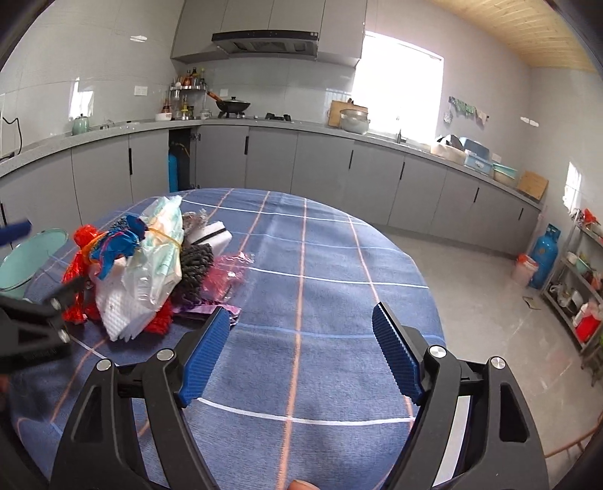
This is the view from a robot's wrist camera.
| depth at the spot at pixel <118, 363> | 13 cm |
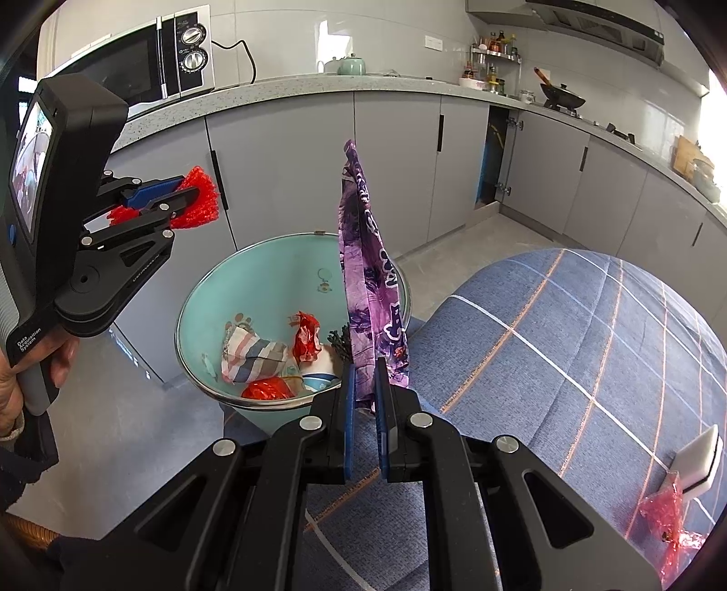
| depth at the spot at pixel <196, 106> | 38 cm |
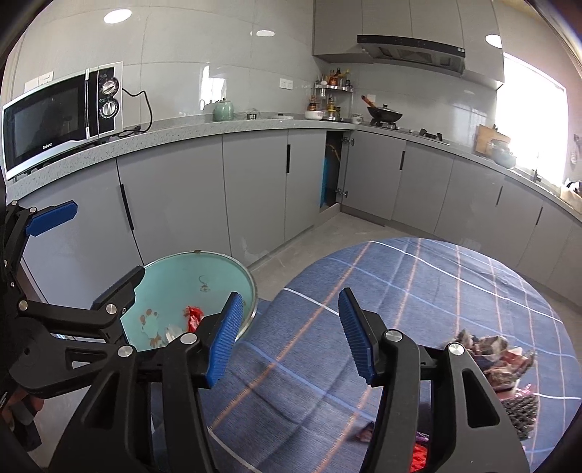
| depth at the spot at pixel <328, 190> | 185 cm |
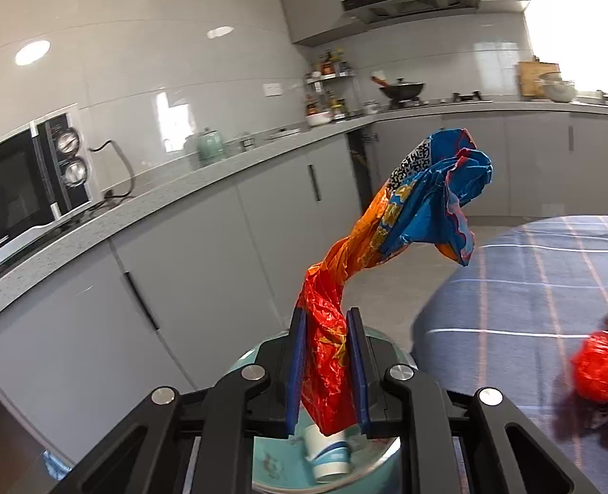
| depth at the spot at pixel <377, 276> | 150 cm |
